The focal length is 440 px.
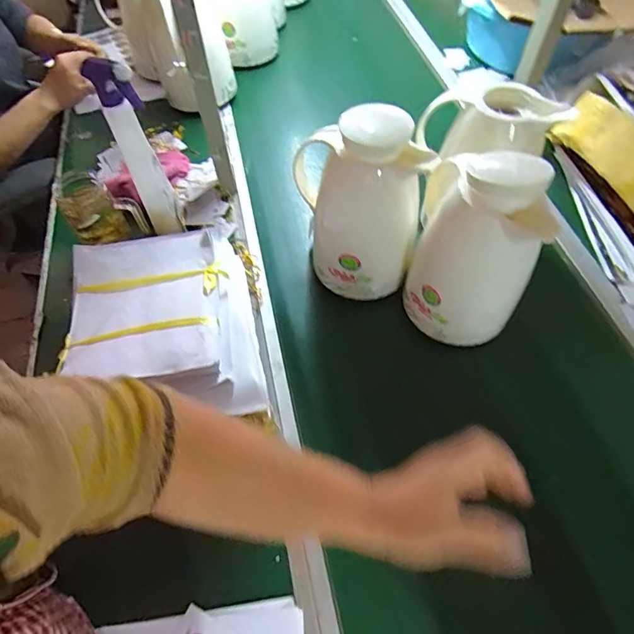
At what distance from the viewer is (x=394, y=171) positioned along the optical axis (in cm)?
54.6

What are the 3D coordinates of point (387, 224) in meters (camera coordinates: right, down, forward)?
(0.096, -0.126, 0.594)

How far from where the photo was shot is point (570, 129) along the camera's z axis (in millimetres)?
758

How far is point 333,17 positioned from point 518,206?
1198 mm

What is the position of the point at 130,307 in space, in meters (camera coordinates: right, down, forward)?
(-0.244, -0.012, 0.571)

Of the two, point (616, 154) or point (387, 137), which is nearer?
point (387, 137)

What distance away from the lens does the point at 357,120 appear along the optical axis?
0.530 m

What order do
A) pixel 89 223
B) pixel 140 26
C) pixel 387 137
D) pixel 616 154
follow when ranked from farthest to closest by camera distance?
pixel 140 26
pixel 89 223
pixel 616 154
pixel 387 137

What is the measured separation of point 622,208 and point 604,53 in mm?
381

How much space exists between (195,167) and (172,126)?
17.2cm

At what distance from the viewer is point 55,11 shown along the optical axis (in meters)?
1.439

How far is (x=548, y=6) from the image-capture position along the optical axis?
2.348 ft

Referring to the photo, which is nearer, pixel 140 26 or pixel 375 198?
pixel 375 198

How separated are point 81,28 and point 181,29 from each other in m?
0.913

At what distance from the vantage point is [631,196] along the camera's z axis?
684 mm

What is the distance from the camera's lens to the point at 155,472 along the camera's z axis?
0.322 meters

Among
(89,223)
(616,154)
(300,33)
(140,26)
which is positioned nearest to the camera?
(616,154)

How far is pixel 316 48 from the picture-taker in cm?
127.3

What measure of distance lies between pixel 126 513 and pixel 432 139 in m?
0.661

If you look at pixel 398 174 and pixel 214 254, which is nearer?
pixel 398 174

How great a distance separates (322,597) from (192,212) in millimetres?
642

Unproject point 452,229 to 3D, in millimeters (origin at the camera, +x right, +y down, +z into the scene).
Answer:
(168, -109, 540)

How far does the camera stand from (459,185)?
0.516 meters
